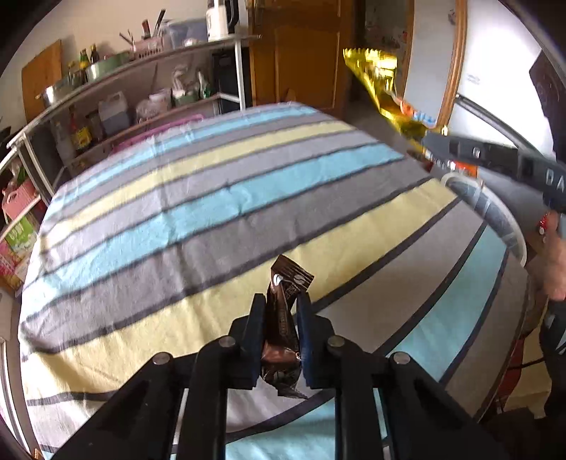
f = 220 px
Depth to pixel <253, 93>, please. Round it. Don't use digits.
Ninety-seven centimetres.
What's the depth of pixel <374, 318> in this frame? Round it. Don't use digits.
Thirteen centimetres.
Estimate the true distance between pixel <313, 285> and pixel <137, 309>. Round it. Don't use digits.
Thirteen centimetres.
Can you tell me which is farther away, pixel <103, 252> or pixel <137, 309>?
Pixel <103, 252>.
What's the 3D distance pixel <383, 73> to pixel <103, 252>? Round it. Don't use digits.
Twenty-eight centimetres.
